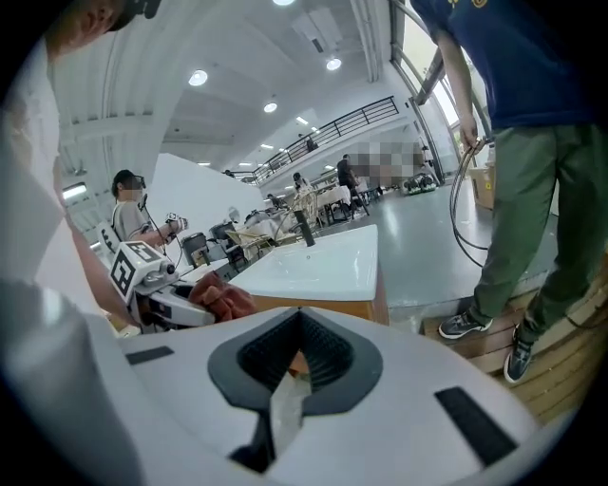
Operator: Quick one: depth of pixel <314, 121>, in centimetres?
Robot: It's about 490.9 centimetres away.
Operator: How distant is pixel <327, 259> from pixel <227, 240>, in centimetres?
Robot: It comes to 292.5 centimetres.
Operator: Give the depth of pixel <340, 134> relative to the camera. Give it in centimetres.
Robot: The depth is 478.1 centimetres.
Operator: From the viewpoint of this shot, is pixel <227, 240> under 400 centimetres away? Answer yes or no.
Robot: Yes.
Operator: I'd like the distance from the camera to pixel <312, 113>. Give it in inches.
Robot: Close to 178.6 inches.
